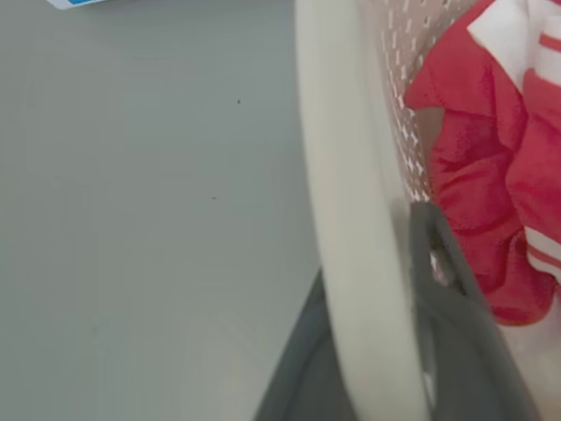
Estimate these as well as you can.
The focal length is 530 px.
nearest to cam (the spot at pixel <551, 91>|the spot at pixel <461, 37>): spot at pixel <551, 91>
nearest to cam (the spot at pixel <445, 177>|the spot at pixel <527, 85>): spot at pixel <527, 85>
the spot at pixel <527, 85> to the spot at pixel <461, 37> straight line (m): 0.033
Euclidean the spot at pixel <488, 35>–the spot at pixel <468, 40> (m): 0.007
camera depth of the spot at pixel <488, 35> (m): 0.166
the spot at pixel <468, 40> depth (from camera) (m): 0.169
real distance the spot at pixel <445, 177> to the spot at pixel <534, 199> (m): 0.033
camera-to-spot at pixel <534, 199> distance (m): 0.168
